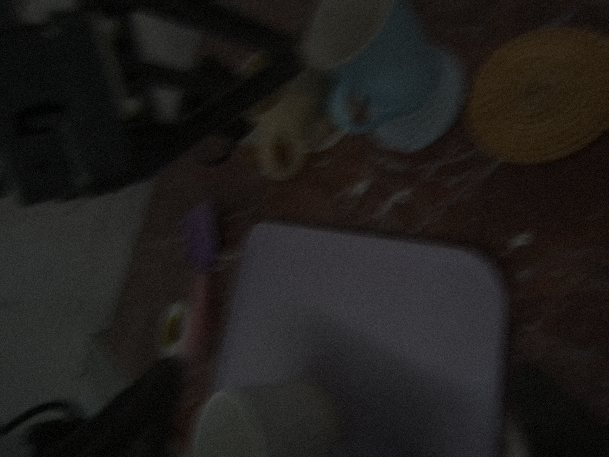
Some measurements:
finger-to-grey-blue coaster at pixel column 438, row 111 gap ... 25.6 centimetres
